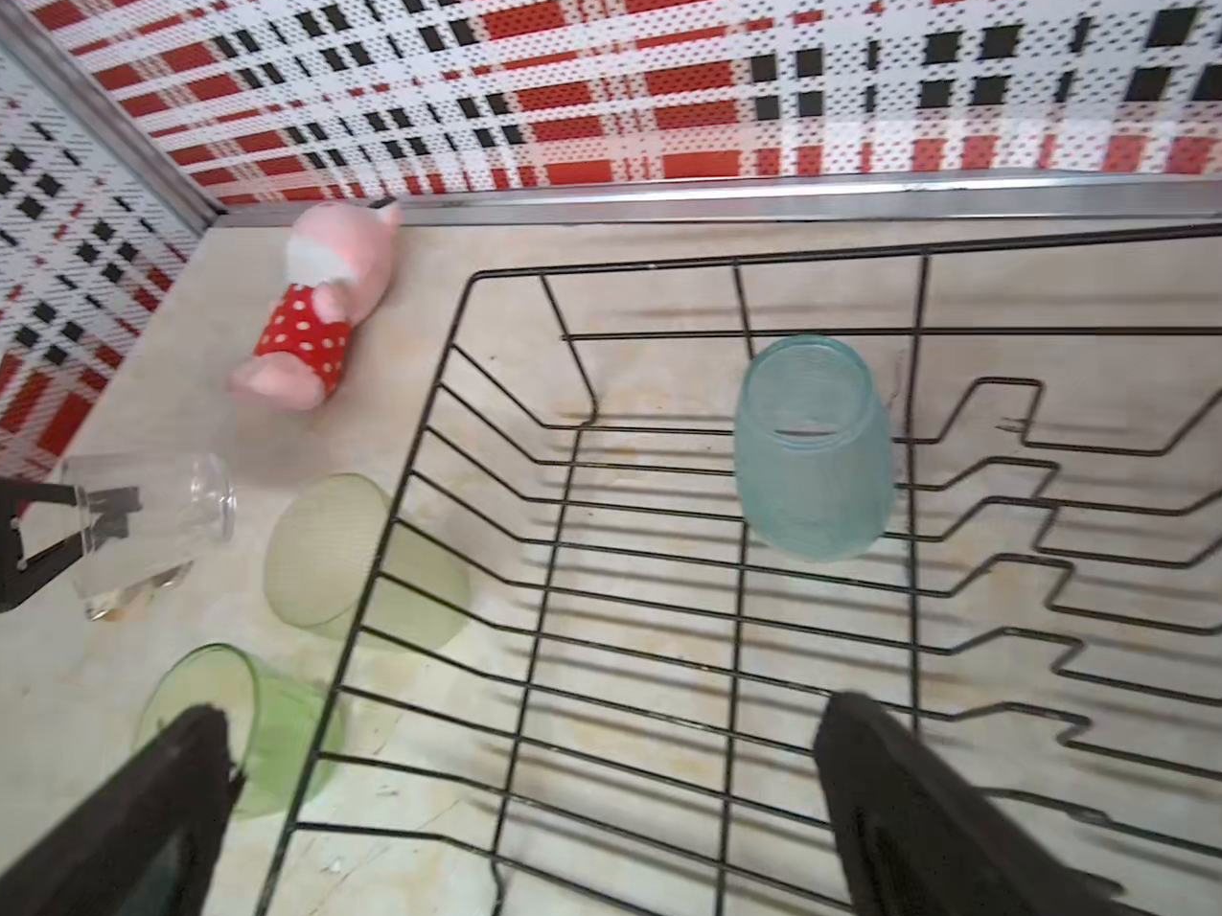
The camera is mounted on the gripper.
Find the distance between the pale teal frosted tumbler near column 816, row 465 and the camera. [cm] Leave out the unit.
26.5
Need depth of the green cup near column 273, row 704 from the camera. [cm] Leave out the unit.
34.8
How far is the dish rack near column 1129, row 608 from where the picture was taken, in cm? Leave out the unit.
29.2
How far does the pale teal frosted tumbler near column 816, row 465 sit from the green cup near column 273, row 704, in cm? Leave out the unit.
29.9
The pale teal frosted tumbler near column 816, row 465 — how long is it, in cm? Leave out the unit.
10.7
